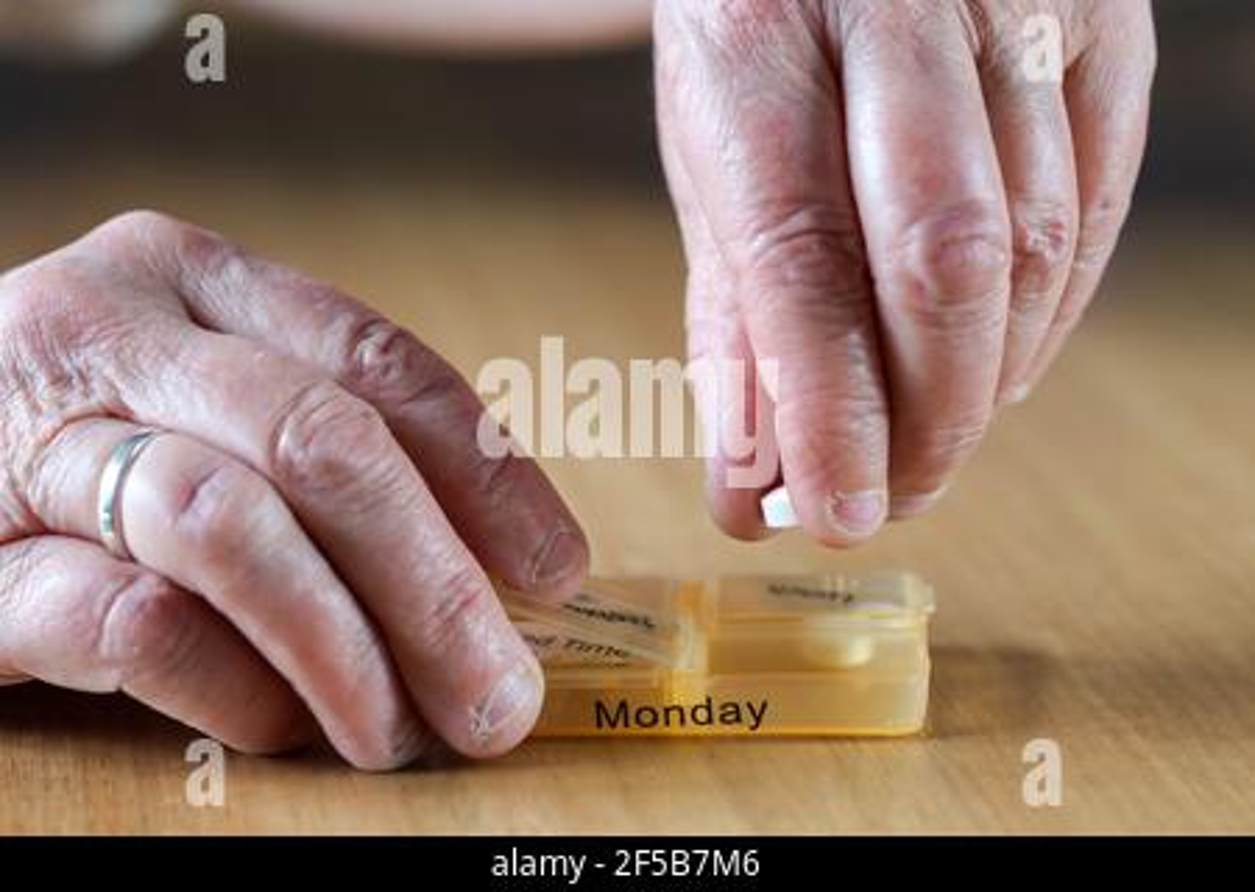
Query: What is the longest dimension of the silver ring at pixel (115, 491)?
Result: approx. 1.9 cm
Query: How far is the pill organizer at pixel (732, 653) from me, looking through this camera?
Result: approx. 65.7 cm
